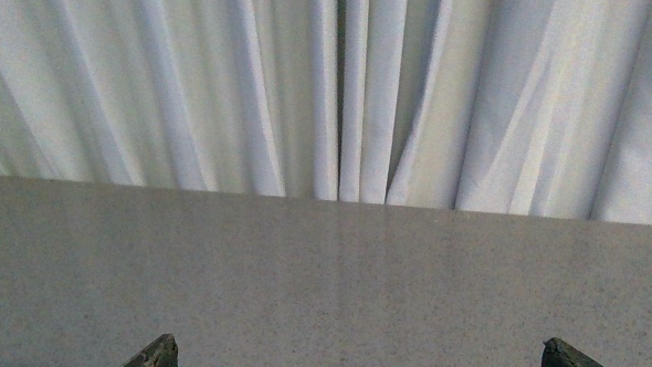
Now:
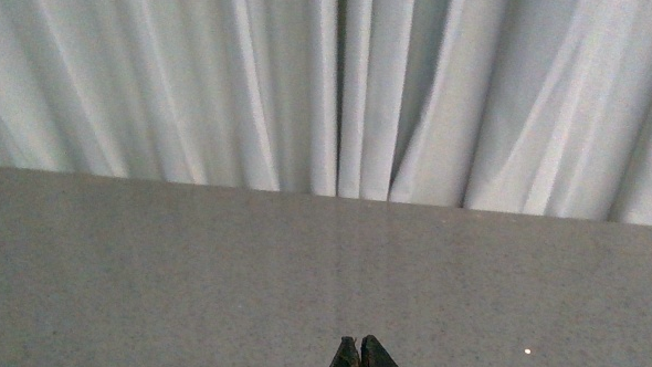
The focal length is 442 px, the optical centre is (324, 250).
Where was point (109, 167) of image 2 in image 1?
[129, 177]
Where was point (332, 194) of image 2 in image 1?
[333, 198]
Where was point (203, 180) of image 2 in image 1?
[215, 188]
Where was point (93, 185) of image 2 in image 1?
[112, 192]
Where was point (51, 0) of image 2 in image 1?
[81, 25]
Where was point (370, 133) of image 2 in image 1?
[368, 140]
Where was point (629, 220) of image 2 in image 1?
[606, 218]
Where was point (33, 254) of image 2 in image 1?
[62, 252]
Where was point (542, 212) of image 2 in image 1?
[526, 212]
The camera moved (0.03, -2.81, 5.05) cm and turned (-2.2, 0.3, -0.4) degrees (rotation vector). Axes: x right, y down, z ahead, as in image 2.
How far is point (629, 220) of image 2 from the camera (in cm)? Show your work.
Match in image 1: (606, 218)
Lens distortion: small
With the camera's turn undone = (606, 218) rotated by (2.2, -0.3, 0.4) degrees = (604, 203)
Disparity in x = 604 − 629 = -25 px
Pixels from centre = 604 − 324 = 280 px
Depth = (focal length × move right − pixels from centre × move ahead) / disparity = (442 × 0.03 − 280 × 5.05) / (-25) = (13.26 − 1414) / (-25) = -1400.74 / (-25) = 56.0 cm
